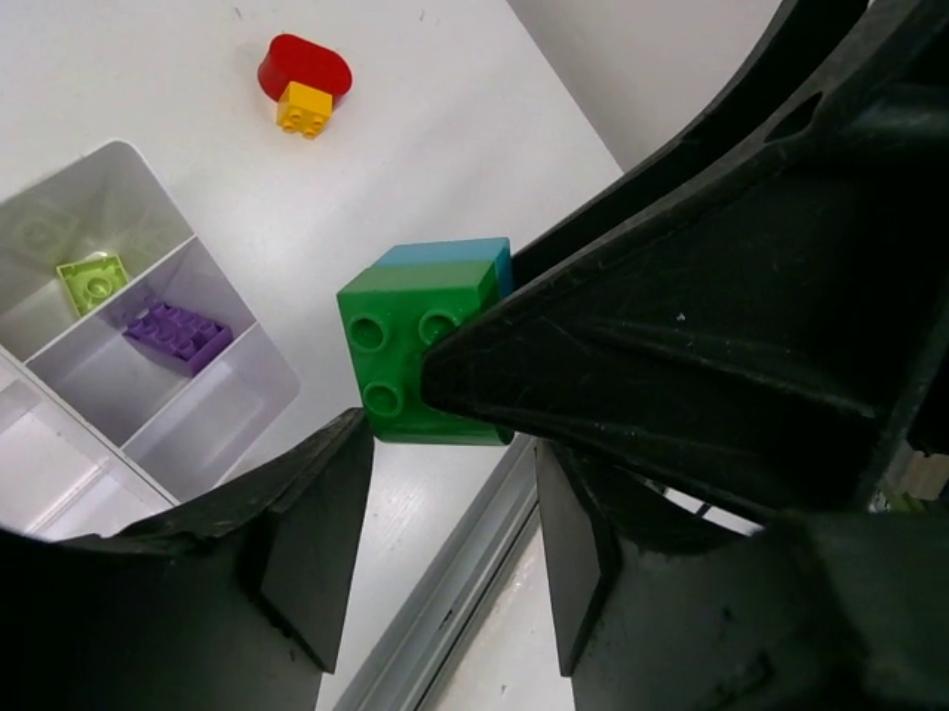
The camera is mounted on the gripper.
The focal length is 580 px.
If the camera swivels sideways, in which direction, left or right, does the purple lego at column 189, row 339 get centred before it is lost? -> Left.
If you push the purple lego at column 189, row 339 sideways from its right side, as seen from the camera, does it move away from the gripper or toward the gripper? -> Away from the gripper.
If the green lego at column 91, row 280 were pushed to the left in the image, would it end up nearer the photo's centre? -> No.
